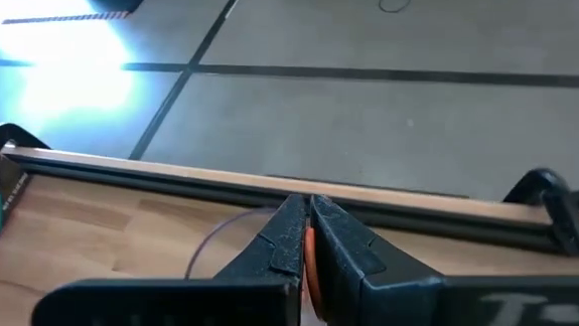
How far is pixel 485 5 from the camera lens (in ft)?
5.724

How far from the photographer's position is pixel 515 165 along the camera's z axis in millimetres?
1229

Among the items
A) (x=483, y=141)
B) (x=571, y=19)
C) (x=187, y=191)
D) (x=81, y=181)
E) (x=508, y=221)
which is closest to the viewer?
(x=508, y=221)

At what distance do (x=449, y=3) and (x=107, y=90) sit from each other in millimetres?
2080

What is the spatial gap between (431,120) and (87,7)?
2897mm

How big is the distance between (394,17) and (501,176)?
42.63 inches

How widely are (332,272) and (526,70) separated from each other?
1.782 m

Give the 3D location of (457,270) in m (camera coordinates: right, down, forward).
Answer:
(0.146, 0.093, 0.288)

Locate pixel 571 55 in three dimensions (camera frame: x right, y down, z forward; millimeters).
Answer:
(1245, -475, 1458)

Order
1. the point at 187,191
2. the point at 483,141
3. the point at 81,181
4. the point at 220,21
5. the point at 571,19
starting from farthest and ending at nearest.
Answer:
1. the point at 220,21
2. the point at 571,19
3. the point at 483,141
4. the point at 81,181
5. the point at 187,191

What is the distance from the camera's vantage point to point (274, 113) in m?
1.598

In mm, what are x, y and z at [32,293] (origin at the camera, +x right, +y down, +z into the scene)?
(-287, 146, 358)

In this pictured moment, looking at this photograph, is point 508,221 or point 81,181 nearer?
point 508,221

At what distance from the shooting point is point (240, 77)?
179.9cm

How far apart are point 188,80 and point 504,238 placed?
6.051 feet

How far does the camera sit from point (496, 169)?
123.2 centimetres

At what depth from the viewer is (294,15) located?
2.026 metres

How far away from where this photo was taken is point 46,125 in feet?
6.364

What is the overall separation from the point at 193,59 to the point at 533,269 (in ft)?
6.592

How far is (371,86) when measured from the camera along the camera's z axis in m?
1.581

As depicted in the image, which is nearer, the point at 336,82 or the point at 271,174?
the point at 271,174

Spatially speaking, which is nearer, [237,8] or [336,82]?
[336,82]

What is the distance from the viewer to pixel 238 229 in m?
0.352
